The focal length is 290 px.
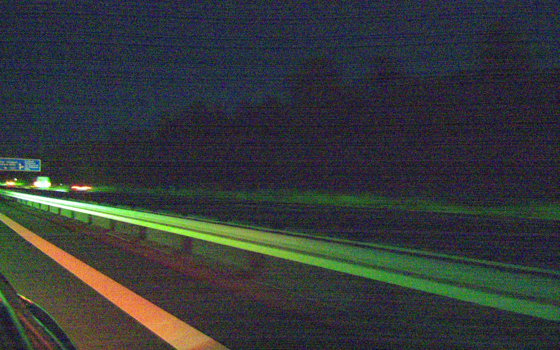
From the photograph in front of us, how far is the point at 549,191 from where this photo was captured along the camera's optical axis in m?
19.2

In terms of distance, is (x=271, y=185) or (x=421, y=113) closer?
(x=421, y=113)

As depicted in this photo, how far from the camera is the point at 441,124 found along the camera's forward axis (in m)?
23.5

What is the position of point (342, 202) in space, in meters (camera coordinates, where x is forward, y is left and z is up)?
(24.50, -5.64, -2.32)

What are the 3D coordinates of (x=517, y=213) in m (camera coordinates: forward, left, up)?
(16.86, -14.00, -2.24)

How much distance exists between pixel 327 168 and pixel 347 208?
29.6 feet

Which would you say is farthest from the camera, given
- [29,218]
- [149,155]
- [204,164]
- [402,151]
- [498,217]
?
[149,155]

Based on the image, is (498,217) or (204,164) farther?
(204,164)

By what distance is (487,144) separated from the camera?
2162cm

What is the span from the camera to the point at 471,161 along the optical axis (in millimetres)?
22474

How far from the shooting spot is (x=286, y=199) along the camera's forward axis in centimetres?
2797

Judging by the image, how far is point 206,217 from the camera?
12873 mm

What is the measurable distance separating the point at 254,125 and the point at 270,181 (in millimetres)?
14017

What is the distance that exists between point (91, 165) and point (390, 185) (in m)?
78.4

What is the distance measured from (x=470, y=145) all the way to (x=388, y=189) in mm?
6816

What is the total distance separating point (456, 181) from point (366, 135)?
825 cm

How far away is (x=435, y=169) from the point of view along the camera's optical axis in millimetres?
24428

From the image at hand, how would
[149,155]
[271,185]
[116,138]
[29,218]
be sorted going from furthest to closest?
[116,138] → [149,155] → [271,185] → [29,218]

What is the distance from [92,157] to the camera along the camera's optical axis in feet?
247

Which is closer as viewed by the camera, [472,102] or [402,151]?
[472,102]

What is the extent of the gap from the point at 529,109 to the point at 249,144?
2827 centimetres

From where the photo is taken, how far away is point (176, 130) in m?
57.8

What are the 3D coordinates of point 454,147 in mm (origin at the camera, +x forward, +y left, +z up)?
(22775, -14035, 2045)
